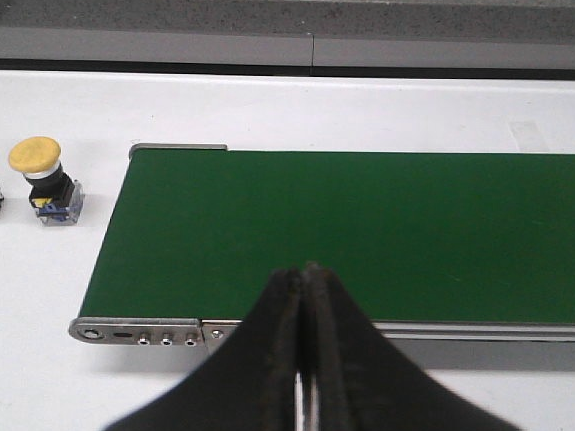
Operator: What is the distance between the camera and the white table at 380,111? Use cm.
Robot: ~53.8 cm
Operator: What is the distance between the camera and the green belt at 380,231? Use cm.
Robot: ~35.0 cm
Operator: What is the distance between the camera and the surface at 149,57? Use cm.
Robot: ~56.8 cm
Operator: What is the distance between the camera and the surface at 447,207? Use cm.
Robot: ~36.3 cm
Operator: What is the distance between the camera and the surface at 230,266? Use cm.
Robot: ~33.3 cm
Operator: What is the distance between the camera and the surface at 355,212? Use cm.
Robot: ~36.1 cm
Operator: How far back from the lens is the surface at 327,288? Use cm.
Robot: ~9.9 cm
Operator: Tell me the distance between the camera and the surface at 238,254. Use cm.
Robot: ~33.9 cm
